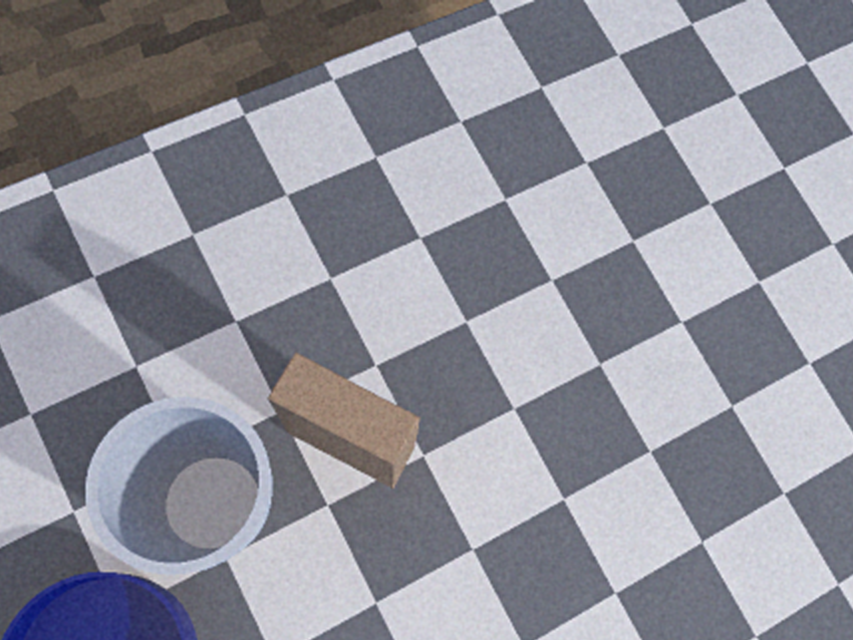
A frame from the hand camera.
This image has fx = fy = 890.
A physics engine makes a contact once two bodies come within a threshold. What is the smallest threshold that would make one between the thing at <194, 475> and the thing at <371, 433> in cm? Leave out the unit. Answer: 1.3
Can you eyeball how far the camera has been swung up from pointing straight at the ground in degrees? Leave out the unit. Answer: 18
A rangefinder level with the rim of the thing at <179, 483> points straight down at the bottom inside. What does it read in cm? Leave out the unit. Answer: 8.0
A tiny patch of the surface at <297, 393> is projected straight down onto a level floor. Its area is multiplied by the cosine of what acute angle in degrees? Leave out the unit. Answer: 0
